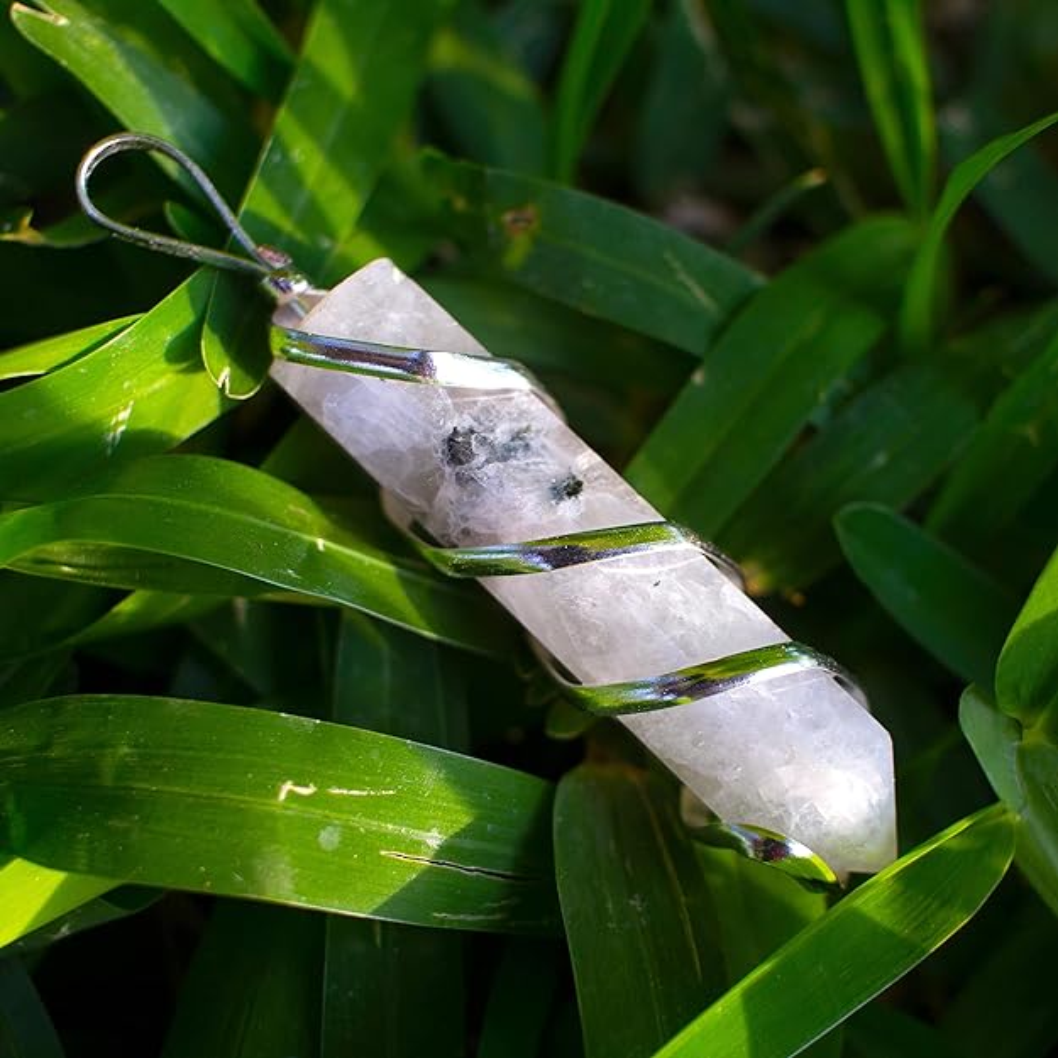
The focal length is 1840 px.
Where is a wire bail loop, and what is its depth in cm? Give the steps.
Pixel: (180, 247)
Endpoints: (85, 153), (303, 292)
Span in the image = √((303 − 85)² + (292 − 153)²) = 259 px
Actual span ≈ 1.3 cm
Distance = focal length × actual span / span in the image = 1840 × 1.3 / 259 = 9.2 cm
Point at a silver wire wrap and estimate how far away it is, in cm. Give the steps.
Pixel: (501, 552)
Endpoints: (122, 132), (833, 877)
Span in the image = √((833 − 122)² + (877 − 132)²) = 1030 px
Actual span ≈ 5.0 cm
Distance = focal length × actual span / span in the image = 1840 × 5.0 / 1030 = 8.9 cm
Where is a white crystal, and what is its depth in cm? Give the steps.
Pixel: (608, 601)
Endpoints: (319, 307), (892, 855)
Span in the image = √((892 − 319)² + (855 − 307)²) = 793 px
Actual span ≈ 3.9 cm
Distance = focal length × actual span / span in the image = 1840 × 3.9 / 793 = 9.0 cm
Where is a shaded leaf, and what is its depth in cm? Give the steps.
Pixel: (593, 254)
Endpoints: (427, 173), (728, 312)
Span in the image = √((728 − 427)² + (312 − 173)²) = 332 px
Actual span ≈ 1.9 cm
Distance = focal length × actual span / span in the image = 1840 × 1.9 / 332 = 10.5 cm
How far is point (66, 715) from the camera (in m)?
0.09
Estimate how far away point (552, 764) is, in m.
0.11
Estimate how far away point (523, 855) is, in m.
0.09
